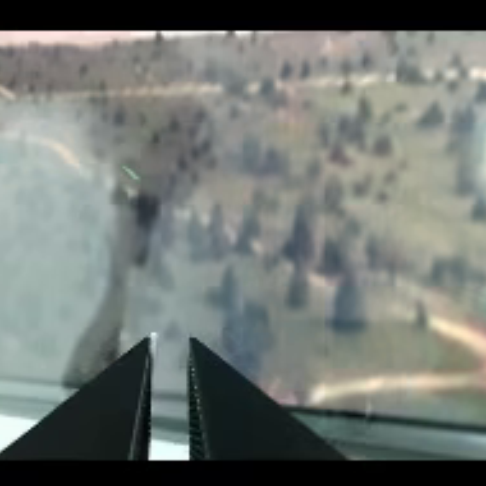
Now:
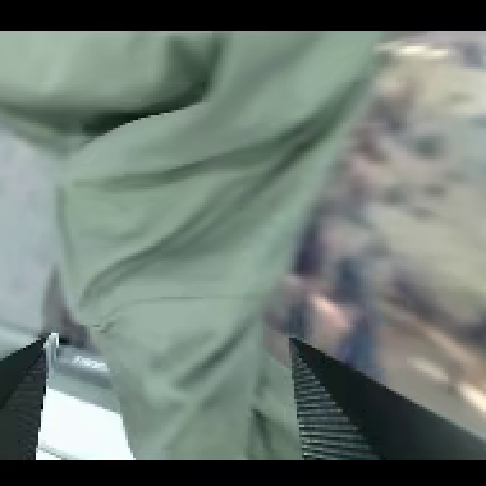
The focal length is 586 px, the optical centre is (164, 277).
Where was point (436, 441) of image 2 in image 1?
on the gripper
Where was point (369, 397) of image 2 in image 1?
on the gripper
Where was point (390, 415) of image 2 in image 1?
on the gripper
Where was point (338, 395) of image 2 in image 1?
on the gripper
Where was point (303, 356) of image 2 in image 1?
on the gripper
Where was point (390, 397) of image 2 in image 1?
on the gripper
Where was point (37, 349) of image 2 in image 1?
on the gripper
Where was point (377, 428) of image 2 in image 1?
on the gripper
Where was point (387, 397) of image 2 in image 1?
on the gripper
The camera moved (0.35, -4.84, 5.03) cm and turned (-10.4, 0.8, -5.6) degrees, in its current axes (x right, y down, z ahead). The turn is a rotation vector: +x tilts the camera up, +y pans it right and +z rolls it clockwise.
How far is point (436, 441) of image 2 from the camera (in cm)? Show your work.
Same point in image 1: it moves with the camera, so can't triangulate
Depth by eye ≈ 12.9 cm
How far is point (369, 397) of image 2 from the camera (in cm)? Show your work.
Same point in image 1: it moves with the camera, so can't triangulate
Depth by eye ≈ 15.1 cm
